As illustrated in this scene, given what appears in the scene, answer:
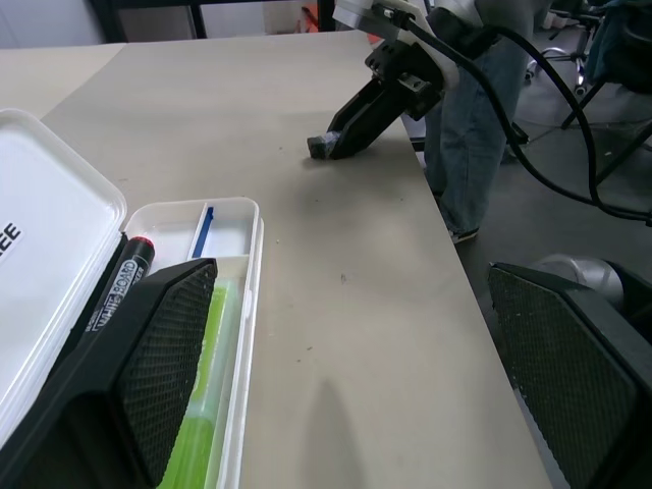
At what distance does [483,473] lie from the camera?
0.149 m

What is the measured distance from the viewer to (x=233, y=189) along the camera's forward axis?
29.9cm

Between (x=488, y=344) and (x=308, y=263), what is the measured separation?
10.8cm

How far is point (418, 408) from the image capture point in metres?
0.172

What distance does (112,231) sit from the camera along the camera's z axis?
0.820 ft

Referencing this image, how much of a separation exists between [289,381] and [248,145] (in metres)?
0.228

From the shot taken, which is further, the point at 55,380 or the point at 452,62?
the point at 452,62

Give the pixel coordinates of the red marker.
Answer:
(122, 285)

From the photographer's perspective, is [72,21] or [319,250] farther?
[72,21]

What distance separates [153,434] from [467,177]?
1076 millimetres

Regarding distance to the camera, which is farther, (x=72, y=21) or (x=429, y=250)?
(x=72, y=21)

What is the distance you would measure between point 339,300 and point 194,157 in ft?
0.641

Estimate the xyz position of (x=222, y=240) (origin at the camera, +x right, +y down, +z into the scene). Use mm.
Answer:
(-65, -3, 255)

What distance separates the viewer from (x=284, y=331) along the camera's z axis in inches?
8.07

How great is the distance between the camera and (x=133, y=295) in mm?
74

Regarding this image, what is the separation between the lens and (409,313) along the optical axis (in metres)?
0.211

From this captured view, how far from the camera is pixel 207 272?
9.8 centimetres

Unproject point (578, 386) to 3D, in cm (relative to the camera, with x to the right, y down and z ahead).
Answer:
(4.3, 2.4, 6.8)
